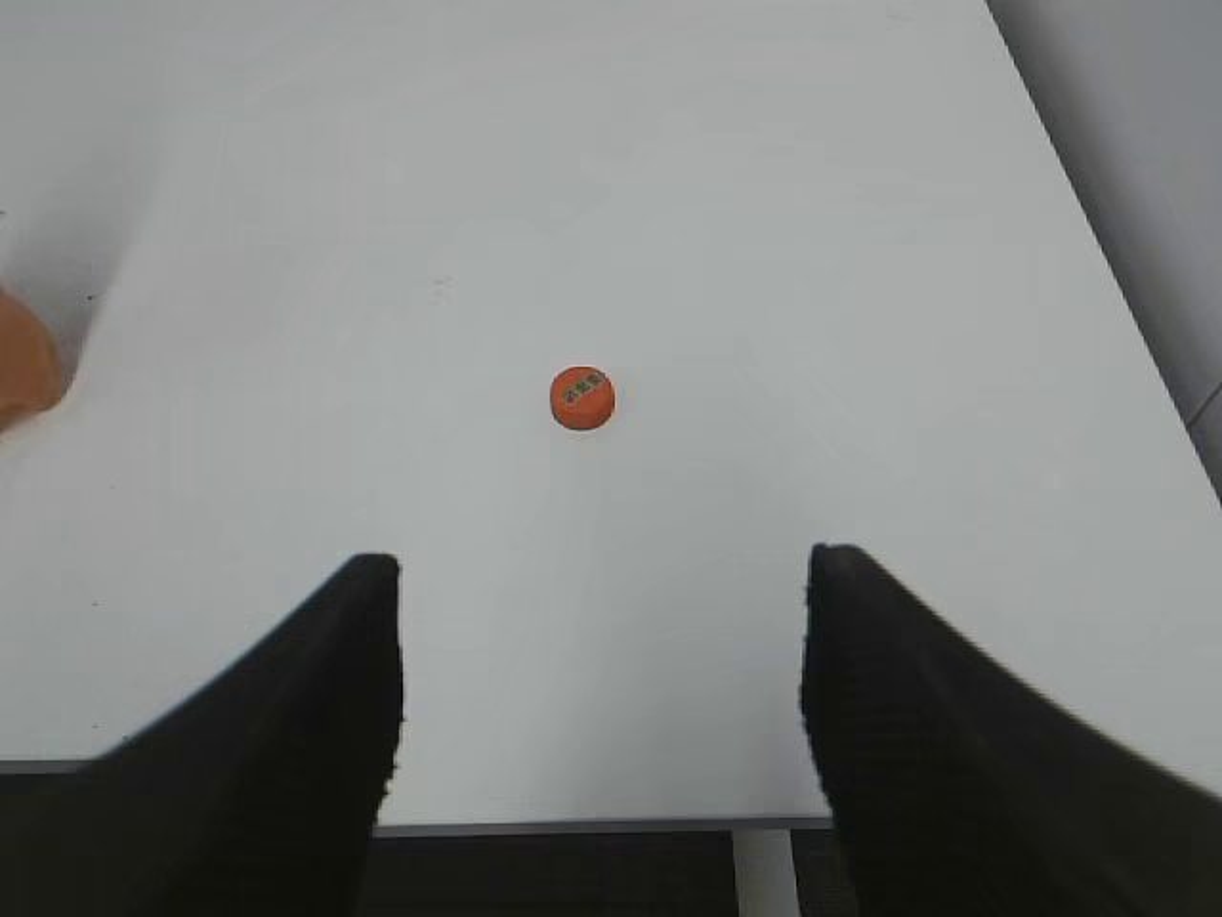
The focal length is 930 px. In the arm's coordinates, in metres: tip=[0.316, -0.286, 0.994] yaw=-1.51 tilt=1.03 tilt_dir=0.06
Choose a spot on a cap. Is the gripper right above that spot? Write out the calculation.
Cap: pixel (583, 398)
Going straight down, the gripper lands at: (599, 897)
Error right in the picture ≈ -0.005 m
Error up in the picture ≈ 0.194 m
Picture right, in the arm's axes = (cos(yaw), sin(yaw)) = (cos(-1.51), sin(-1.51)) = (0.061, -0.998)
Picture up, in the arm's axes = (-sin(yaw), cos(yaw)) = (0.998, 0.061)
Move = error right × picture right + error up × picture up = -0.005 × (0.061, -0.998) + 0.194 × (0.998, 0.061) = (0.193, 0.017) m
Target = tip + move = (0.316, -0.286) + (0.193, 0.017) = (0.509, -0.269) m
Distance to move = √(0.193² + 0.017²) = 0.194 m
Lined up (within 0.02 m)? 0.194 ≥ 0.02, so no
